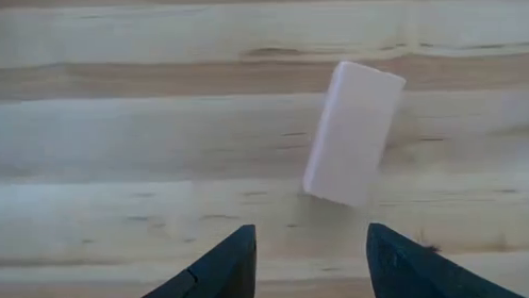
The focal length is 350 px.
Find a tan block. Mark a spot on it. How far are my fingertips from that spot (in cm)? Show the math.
Where the fingertips would meet: at (317, 238), depth ≈ 10.9 cm
Tan block: at (353, 133), depth ≈ 15.3 cm
Forward = object depth - fingertip depth = 15.3 - 10.9 = 4.4 cm
Right of the fingertips ≈ 2.0 cm
Down from the fingertips ≈ -3.9 cm
Distance = √(forward² + right² + down²) = √(4.4² + 2.0² + (-3.9)²) = 6.2 cm
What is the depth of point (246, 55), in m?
0.18
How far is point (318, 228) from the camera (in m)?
0.19
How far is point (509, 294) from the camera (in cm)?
6.3
